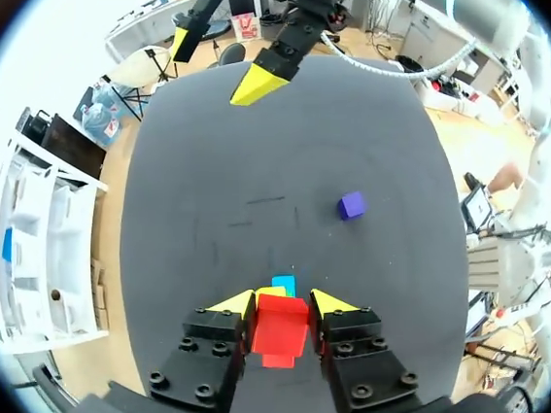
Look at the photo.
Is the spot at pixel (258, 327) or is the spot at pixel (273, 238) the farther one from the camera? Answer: The spot at pixel (273, 238) is further.
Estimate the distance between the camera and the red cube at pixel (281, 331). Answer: The depth is 99 millimeters.
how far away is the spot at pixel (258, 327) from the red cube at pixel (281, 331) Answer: Looks like 13 millimeters.
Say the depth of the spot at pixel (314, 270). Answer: Estimated at 284 millimeters.
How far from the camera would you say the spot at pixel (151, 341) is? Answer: The depth is 263 millimeters.
